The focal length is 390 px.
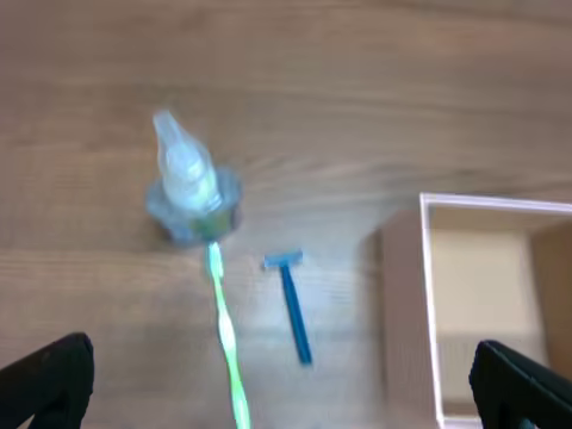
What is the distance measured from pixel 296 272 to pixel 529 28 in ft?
1.63

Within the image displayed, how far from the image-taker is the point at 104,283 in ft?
1.27

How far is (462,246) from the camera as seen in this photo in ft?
1.47

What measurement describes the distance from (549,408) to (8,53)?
58.1 centimetres

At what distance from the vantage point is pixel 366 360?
396mm

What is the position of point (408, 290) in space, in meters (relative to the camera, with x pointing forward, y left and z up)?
(0.362, -0.114, -0.071)

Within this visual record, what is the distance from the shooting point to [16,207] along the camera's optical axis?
1.312 ft

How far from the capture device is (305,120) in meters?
0.47

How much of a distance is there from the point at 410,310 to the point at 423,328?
0.03 m

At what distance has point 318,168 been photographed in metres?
0.45

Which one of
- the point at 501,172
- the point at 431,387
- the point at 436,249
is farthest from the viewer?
the point at 501,172

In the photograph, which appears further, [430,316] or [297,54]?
[297,54]

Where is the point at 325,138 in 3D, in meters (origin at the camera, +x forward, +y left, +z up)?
(0.466, -0.048, 0.091)

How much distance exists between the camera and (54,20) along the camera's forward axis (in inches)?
18.54

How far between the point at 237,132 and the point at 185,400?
0.953 ft

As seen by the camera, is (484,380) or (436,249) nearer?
(484,380)

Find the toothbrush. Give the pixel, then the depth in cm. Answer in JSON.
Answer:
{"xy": [224, 340], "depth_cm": 38.5}

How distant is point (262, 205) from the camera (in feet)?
1.42
